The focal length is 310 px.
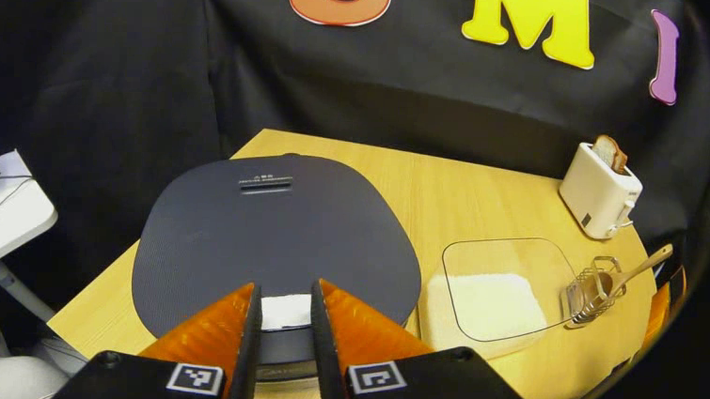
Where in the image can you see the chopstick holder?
(591, 291)

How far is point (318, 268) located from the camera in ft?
0.608

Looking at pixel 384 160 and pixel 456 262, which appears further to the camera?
pixel 384 160

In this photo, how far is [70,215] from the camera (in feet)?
1.919

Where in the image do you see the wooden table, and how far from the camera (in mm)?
[443,197], 597 mm

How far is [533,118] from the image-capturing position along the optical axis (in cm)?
59.2

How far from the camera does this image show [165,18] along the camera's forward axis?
534 millimetres

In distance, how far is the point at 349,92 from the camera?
0.686 m

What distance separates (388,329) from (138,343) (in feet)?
0.991

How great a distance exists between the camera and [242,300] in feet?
0.429

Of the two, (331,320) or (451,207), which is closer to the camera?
(331,320)

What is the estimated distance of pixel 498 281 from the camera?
0.411 m

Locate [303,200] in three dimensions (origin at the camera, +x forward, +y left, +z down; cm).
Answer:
(24.4, 4.2, 0.1)

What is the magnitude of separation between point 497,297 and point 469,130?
0.456 m

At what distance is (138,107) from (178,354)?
836 mm

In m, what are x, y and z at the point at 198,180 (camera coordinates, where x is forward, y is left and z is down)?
(0.253, 0.146, -0.017)

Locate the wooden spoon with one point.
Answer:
[640, 266]

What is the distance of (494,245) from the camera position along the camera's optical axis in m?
0.480

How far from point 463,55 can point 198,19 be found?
28.32 inches

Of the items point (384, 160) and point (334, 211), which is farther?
point (384, 160)
